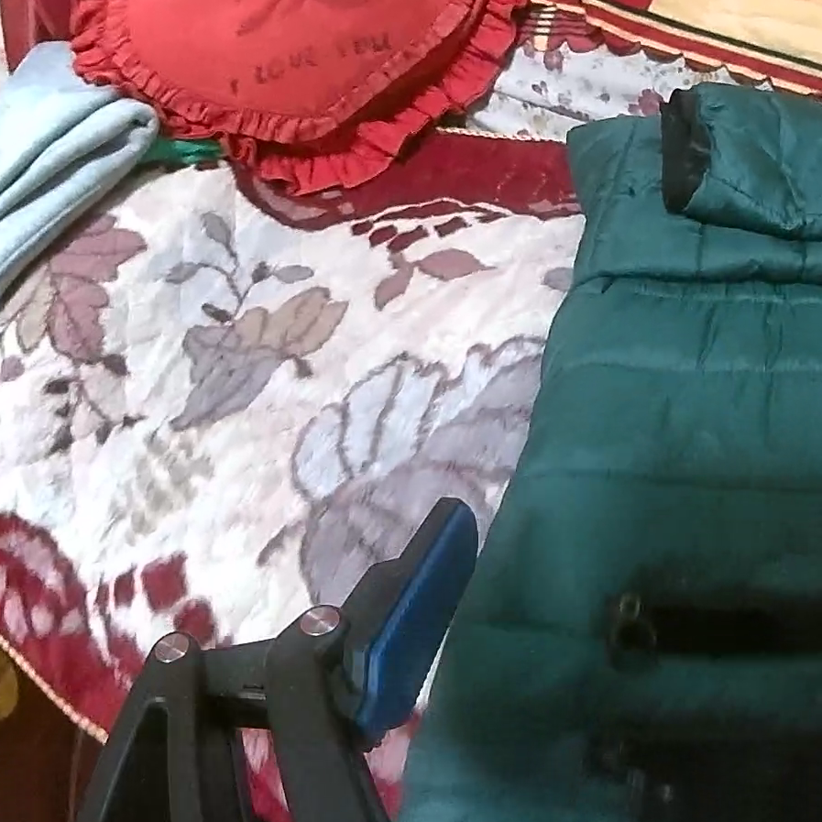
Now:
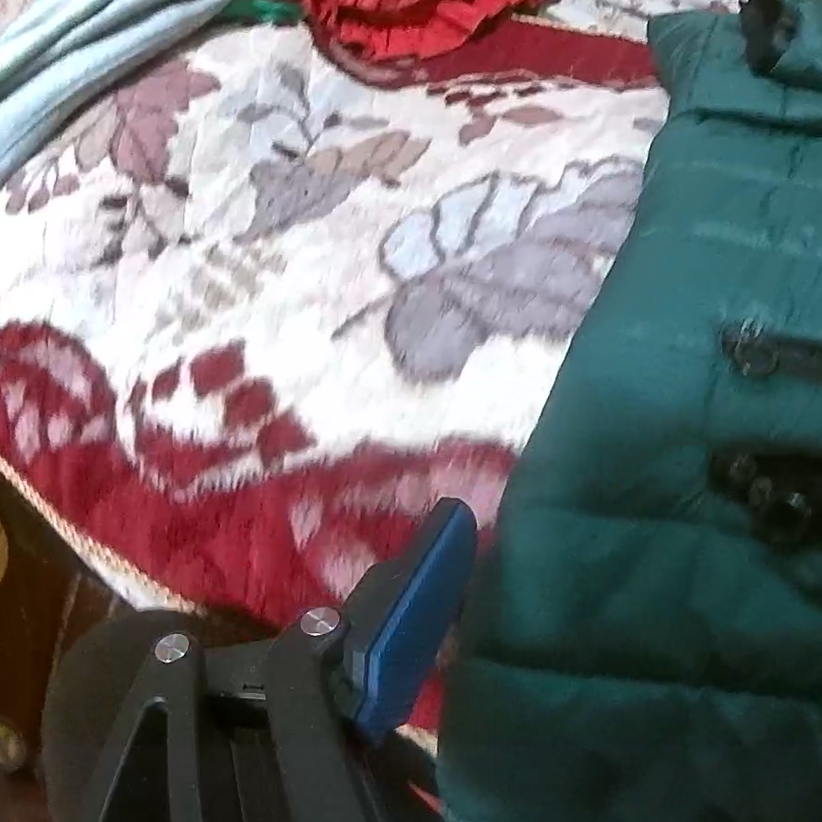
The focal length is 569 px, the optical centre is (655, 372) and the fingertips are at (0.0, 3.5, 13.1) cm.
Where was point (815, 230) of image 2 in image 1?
[723, 440]
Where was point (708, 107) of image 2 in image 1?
[613, 270]
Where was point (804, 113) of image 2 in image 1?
[722, 263]
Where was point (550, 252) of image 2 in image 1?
[443, 480]
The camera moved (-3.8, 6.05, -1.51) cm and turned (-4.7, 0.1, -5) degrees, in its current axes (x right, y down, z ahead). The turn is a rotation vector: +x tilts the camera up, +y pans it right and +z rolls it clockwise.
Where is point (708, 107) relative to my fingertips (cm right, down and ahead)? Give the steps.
In image 1: (613, 270)
Lens distortion: too large to triangulate
Depth by eye: about 24.5 cm
Right of the camera: about 2.5 cm
Down from the camera: about -12.4 cm
Offset = (right, down, depth) - fingertips = (2.5, -12.4, 24.5) - (0.0, 3.5, 13.1) = (2.5, -15.9, 11.4) cm
Between the fingers? no
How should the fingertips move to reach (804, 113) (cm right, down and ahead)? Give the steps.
In image 1: (722, 263)
Lens distortion: too large to triangulate
Depth by eye: about 24.4 cm
Right of the camera: about 7.1 cm
Down from the camera: about -12.3 cm
Offset = (right, down, depth) - fingertips = (7.1, -12.3, 24.4) - (0.0, 3.5, 13.1) = (7.1, -15.8, 11.3) cm
Between the fingers? no
